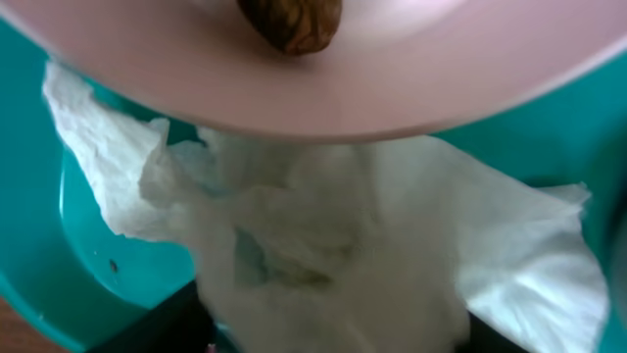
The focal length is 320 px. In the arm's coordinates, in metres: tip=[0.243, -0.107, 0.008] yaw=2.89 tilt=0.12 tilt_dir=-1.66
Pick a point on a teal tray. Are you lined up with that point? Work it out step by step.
Teal tray: pixel (554, 142)
Going straight down, the gripper lands at: (311, 290)
Gap right in the image ≈ 0.069 m
Gap up in the image ≈ 0.044 m
Image right, in the arm's axes = (cos(yaw), sin(yaw)) = (cos(2.89), sin(2.89)) = (-0.969, 0.249)
Image up, in the arm's axes = (-sin(yaw), cos(yaw)) = (-0.249, -0.969)
Move = gap right × image right + gap up × image up = 0.069 × (-0.969, 0.249) + 0.044 × (-0.249, -0.969) = (-0.078, -0.025) m
New position = tip + move = (0.243, -0.107) + (-0.078, -0.025) = (0.165, -0.132) m
Length of the move = √((-0.078)² + (-0.025)²) = 0.082 m
Lined up (within 0.02 m)? 0.082 ≥ 0.02, so no
